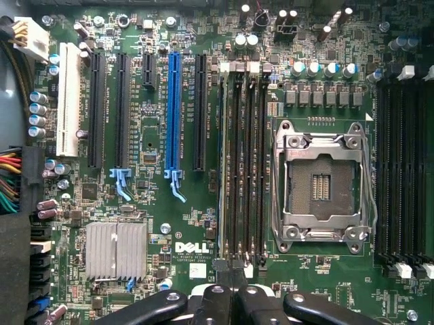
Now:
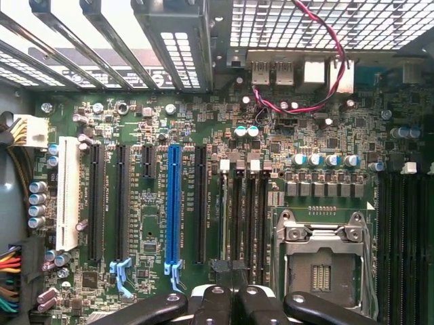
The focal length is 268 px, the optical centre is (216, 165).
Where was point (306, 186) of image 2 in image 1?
[305, 94]
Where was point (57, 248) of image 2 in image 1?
[58, 154]
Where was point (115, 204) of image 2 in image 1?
[116, 113]
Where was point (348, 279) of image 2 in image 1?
[347, 188]
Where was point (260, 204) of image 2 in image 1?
[260, 112]
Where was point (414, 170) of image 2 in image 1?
[412, 73]
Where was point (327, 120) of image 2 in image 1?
[326, 28]
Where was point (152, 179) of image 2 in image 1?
[153, 90]
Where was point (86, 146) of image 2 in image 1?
[87, 54]
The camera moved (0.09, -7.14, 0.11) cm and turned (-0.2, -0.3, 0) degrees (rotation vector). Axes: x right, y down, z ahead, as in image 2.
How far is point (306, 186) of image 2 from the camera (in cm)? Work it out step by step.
In image 1: (305, 94)
Lens distortion: small
With the camera's turn undone = (305, 94) rotated by (0.2, 0.3, 0) degrees = (307, 93)
Parallax in y = 93 - 186 = -93 px
Pixels from centre = 93 - 165 = -72 px
Depth = (focal length * move down - pixels from centre * move ahead) / parallax = (268 * (-7.14) - (-72) * 0.11) / (-93) = (-1913.52 - (-7.92)) / (-93) = -1905.6 / (-93) = 20.5 cm
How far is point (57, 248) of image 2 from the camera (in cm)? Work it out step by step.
In image 1: (58, 154)
Lens distortion: small
With the camera's turn undone = (58, 154) rotated by (0.2, 0.3, 0) degrees = (60, 153)
Parallax in y = 153 - 248 = -95 px
Pixels from centre = 153 - 165 = -12 px
Depth = (focal length * move down - pixels from centre * move ahead) / parallax = (268 * (-7.14) - (-12) * 0.11) / (-95) = (-1913.52 - (-1.32)) / (-95) = -1912.2 / (-95) = 20.1 cm
